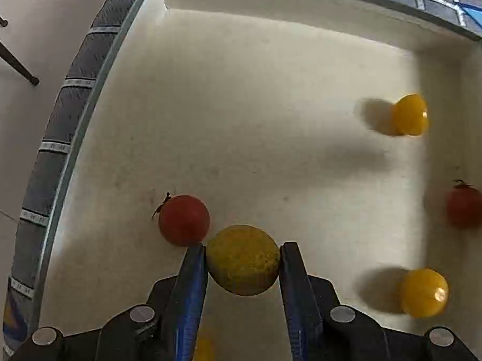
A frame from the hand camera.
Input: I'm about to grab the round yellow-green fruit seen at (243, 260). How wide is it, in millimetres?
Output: 25 millimetres
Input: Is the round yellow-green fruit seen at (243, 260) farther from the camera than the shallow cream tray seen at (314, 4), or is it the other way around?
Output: the shallow cream tray
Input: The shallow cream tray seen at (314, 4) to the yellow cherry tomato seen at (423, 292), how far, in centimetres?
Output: 16 centimetres
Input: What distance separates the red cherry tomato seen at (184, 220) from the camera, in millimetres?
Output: 130 millimetres
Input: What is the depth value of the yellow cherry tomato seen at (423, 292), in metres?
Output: 0.12 metres
